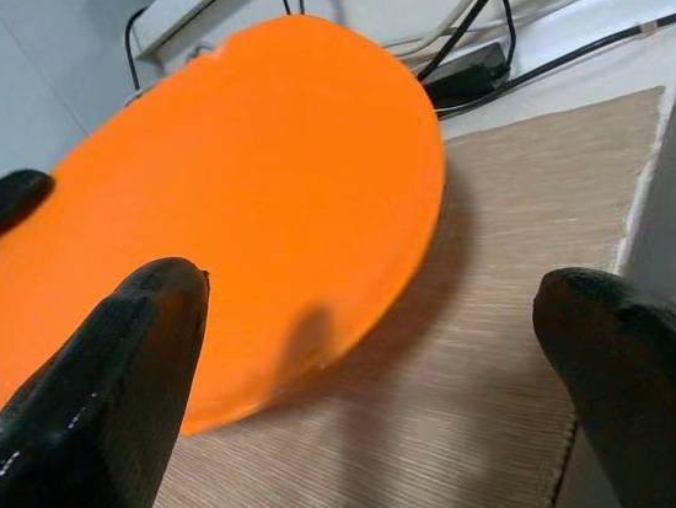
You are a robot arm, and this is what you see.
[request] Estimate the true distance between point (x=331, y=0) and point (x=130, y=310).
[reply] 502 mm.
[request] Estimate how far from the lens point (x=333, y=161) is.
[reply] 203 mm.
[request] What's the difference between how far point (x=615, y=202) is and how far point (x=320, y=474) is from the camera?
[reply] 41 mm.
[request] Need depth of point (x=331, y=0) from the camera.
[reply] 496 mm.
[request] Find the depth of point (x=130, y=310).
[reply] 73 mm.
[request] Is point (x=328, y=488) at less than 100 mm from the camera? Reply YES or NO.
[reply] NO.
